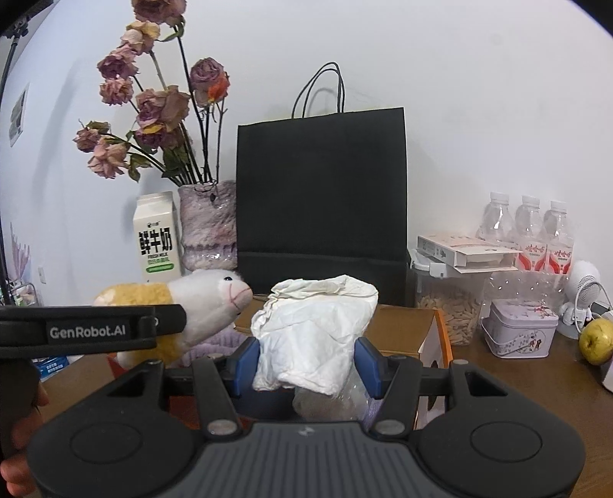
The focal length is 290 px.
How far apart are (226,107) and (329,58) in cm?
22.5

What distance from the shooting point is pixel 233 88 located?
502 millimetres

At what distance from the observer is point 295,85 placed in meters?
0.466

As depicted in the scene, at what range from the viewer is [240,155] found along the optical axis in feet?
1.349

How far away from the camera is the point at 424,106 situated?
40.7 centimetres

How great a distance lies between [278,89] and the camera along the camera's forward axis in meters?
0.476

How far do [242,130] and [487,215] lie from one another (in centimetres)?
41.1

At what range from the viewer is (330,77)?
1.456 feet

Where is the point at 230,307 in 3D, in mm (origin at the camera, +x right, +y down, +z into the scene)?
(-55, 42, 200)

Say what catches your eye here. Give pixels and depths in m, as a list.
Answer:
- white crumpled bag (312, 330): 0.133 m

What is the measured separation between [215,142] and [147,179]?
0.737 ft

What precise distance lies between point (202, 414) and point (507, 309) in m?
0.415

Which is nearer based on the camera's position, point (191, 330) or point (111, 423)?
point (111, 423)

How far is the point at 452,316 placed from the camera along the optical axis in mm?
352

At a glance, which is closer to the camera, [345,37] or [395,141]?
[395,141]

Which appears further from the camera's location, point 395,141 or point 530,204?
point 530,204

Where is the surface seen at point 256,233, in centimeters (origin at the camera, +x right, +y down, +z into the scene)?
(-7.4, -2.3, 42.3)

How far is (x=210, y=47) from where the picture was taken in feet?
1.624
